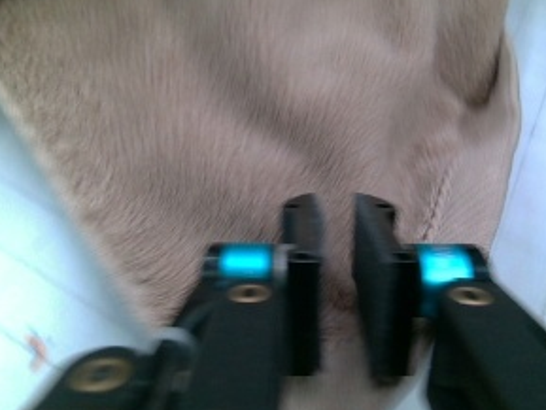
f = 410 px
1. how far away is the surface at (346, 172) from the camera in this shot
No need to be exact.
133 millimetres
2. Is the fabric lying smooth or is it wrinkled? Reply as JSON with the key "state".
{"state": "wrinkled"}
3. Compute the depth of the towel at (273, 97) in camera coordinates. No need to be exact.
141 millimetres
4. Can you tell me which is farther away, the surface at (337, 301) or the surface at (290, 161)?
the surface at (290, 161)
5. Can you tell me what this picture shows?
A blurry close-up shows the black jaws of a gripper over a brownish, plush piece of cloth lying on a pale surface.
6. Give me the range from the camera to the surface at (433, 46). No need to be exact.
165 millimetres
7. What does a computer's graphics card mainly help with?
Drawing images on the screen
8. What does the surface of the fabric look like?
It looks soft and fuzzy, with a short, fur-like pile.
